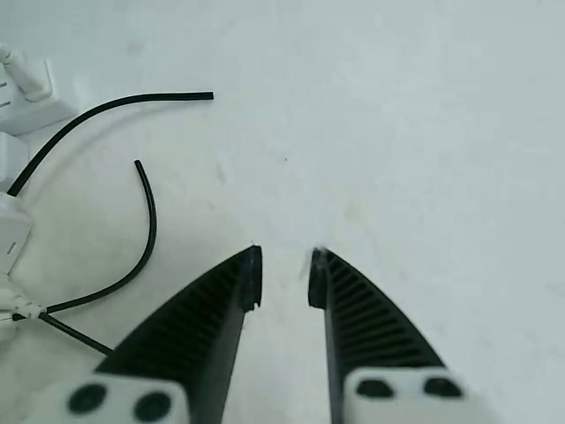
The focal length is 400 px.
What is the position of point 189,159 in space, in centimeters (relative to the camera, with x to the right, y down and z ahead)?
(-5.8, -3.0, 22.8)

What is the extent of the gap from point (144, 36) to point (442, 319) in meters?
0.24

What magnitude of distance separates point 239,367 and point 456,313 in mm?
113

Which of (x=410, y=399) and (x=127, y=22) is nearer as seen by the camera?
(x=410, y=399)

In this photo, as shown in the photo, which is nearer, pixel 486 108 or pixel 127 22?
pixel 486 108

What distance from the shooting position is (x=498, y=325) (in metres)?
0.20

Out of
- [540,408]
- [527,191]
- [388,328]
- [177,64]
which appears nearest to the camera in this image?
[388,328]

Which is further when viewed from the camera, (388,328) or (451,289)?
(451,289)

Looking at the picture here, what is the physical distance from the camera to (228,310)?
0.345ft

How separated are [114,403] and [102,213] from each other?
0.571ft

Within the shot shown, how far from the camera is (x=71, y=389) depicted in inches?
2.89

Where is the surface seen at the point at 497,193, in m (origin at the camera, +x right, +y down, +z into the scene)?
(0.109, -0.010, 0.212)

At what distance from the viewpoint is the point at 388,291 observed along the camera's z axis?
0.21 m

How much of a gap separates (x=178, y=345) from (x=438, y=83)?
0.20m

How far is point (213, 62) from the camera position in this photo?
23.9 cm

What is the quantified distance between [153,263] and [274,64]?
0.440 feet

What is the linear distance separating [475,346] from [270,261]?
0.363 ft

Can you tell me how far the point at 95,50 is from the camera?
24.6 centimetres

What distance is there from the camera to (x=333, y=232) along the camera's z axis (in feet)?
0.70

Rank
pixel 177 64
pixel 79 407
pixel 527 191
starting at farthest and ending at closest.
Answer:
pixel 177 64
pixel 527 191
pixel 79 407

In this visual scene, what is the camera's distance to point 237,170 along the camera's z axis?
22.5cm

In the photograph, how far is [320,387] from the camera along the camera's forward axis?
19.9 cm

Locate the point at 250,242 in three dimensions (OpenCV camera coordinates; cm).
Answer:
(-2.2, 1.6, 21.6)
